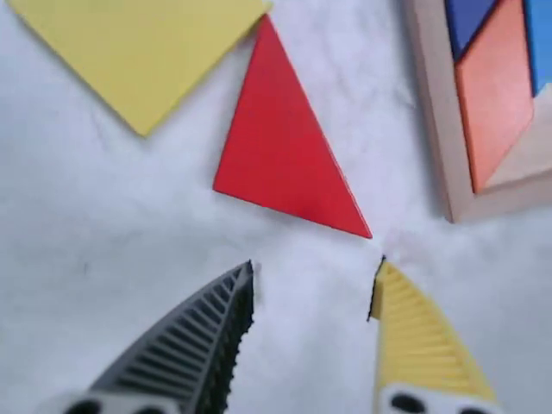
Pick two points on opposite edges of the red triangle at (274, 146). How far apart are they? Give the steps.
True span ≈ 4.4 cm
Opposite edges: (216, 174), (319, 126)
Span in the image = √((319 - 216)² + (174 - 126)²) = 114 px
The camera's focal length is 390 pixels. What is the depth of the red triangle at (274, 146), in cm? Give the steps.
Depth = focal length × true span / span in the image = 390 × 4.4 / 114 = 15.1 cm
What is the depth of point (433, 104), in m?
0.154
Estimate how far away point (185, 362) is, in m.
0.087
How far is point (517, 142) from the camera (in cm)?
15.6
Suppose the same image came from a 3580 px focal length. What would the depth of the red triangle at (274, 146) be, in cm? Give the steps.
Depth = focal length × true span / span in the image = 3580 × 4.4 / 114 = 138.2 cm
